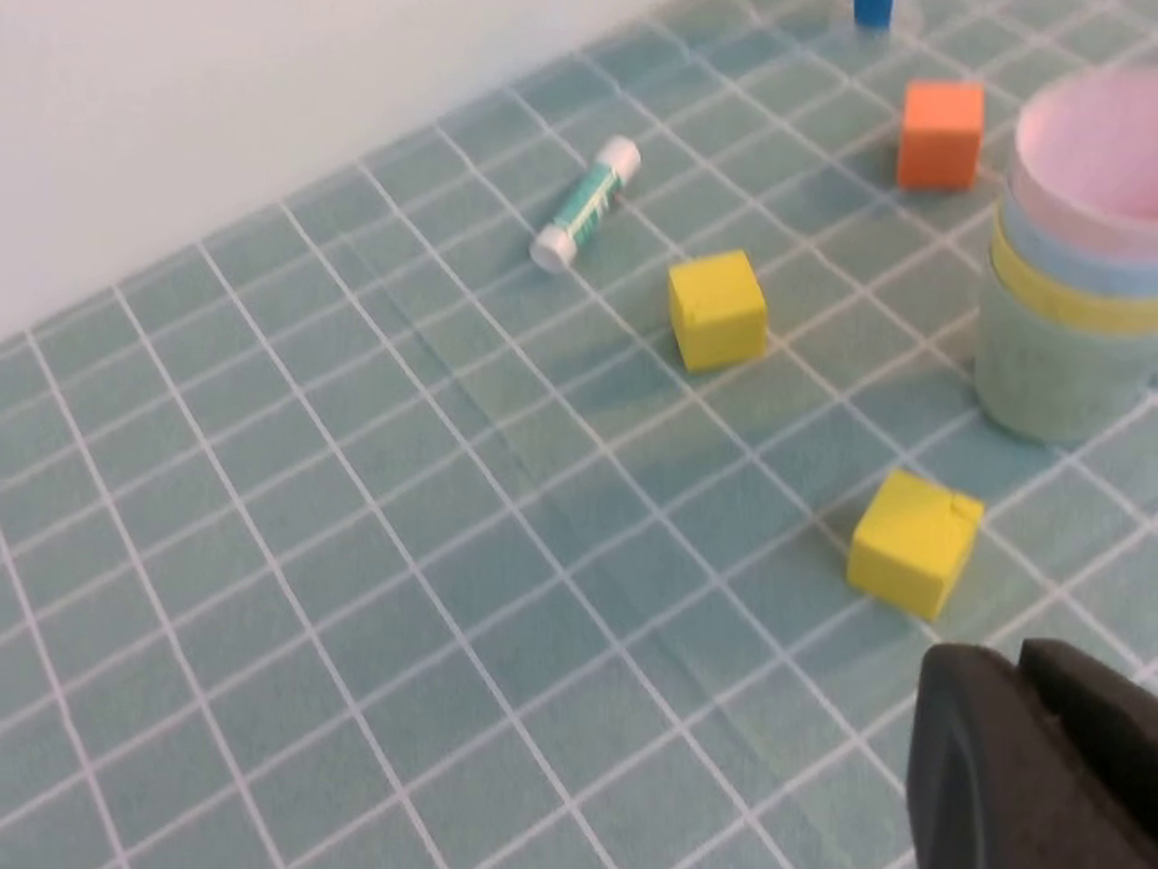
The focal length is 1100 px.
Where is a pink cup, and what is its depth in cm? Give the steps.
Location: (1082, 171)
Edge pixels: (1083, 75), (1083, 250)
Apparent size = 250 - 75 = 175 px
True size: about 6.0 cm
Depth = focal length * true size / apparent size = 1100 * 6.0 / 175 = 37.7 cm
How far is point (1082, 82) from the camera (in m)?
0.36
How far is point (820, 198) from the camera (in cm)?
54.3
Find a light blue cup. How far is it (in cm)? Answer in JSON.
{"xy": [1072, 267], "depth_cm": 36.0}
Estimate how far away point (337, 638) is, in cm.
43.7
